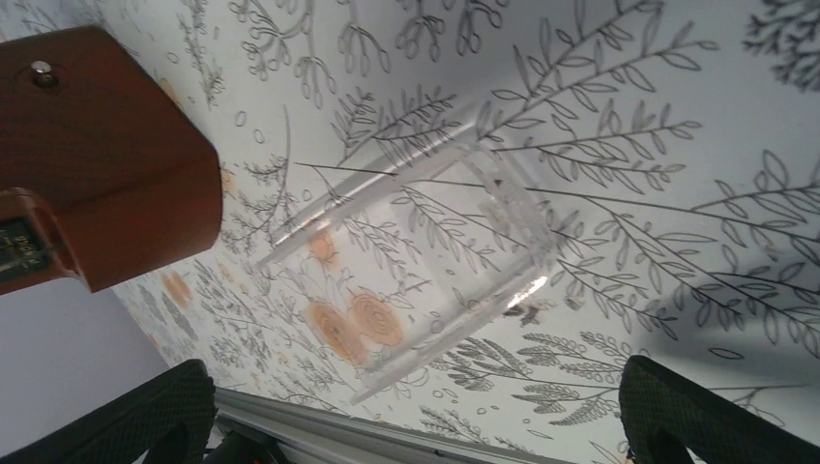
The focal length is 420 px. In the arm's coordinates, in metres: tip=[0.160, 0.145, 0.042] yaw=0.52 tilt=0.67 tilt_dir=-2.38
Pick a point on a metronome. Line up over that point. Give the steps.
Metronome: pixel (112, 186)
Going straight down, the gripper lands at: (504, 290)
Offset right in the image: about -0.153 m
Offset up in the image: about 0.008 m
Image right, in the arm's axes = (cos(yaw), sin(yaw)) = (cos(0.52), sin(0.52)) = (0.868, 0.497)
Image up, in the arm's axes = (-sin(yaw), cos(yaw)) = (-0.497, 0.868)
Move = offset right * image right + offset up * image up = -0.153 * (0.868, 0.497) + 0.008 * (-0.497, 0.868) = (-0.137, -0.069) m
New position = tip + move = (0.160, 0.145) + (-0.137, -0.069) = (0.023, 0.076) m
Length of the move = sqrt((-0.137)^2 + (-0.069)^2) = 0.153 m
Lined up before the move (within 0.02 m)? 0.153 >= 0.02, so no
